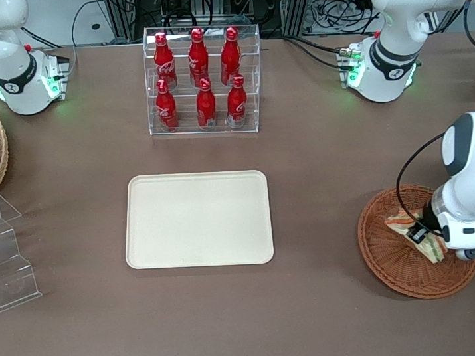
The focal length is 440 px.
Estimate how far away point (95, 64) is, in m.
1.368
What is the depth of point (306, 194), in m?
1.162
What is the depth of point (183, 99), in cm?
128.6
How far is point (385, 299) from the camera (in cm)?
104.8
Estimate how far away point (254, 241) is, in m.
1.113
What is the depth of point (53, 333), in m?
1.051
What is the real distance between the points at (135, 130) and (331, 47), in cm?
64.1
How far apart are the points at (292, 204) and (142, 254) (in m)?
0.413
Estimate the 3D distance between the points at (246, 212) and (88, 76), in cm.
66.2
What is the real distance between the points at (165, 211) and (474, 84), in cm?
96.2
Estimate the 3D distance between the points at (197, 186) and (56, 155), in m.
0.418
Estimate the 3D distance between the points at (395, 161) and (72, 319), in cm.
93.8
